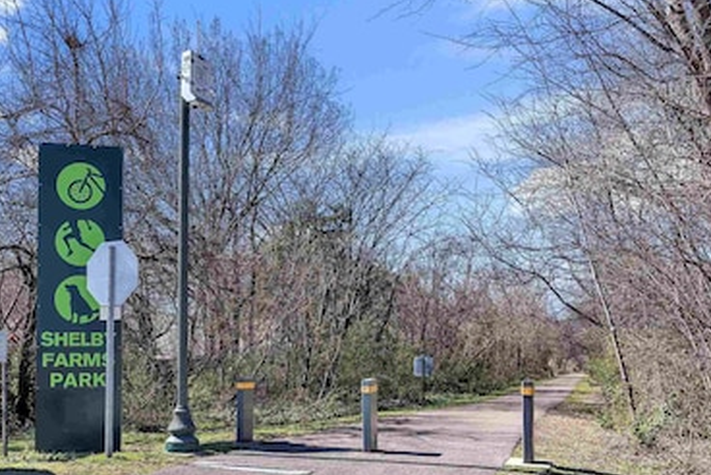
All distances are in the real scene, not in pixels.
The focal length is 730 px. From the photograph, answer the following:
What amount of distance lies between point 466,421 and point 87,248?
7.73 m

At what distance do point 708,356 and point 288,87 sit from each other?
12515mm

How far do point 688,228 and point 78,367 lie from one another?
6834 mm

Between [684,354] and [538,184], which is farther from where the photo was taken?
[538,184]

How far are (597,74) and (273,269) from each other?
9644mm

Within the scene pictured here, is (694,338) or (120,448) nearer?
(694,338)

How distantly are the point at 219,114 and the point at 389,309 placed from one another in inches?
303

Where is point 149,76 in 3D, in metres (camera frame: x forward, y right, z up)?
(13.50, -3.89, 3.04)

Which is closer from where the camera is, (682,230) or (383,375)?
(682,230)

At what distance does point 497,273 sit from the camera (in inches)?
652

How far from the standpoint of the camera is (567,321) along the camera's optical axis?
19.5m

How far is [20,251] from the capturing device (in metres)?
11.8

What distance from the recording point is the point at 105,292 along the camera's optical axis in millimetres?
8291

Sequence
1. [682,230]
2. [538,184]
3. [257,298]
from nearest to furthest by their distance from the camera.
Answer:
1. [682,230]
2. [538,184]
3. [257,298]

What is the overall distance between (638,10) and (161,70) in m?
10.4

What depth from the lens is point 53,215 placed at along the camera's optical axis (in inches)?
341

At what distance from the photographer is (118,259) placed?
8348 mm

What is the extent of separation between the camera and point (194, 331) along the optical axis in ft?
44.5

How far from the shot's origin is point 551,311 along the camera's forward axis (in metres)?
19.3

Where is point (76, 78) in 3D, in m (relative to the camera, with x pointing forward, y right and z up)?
(12.06, -4.76, 2.73)

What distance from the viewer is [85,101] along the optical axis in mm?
12023

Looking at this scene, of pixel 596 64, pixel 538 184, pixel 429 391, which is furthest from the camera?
pixel 429 391

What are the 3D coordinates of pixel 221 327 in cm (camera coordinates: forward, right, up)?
(1365, -258, -172)
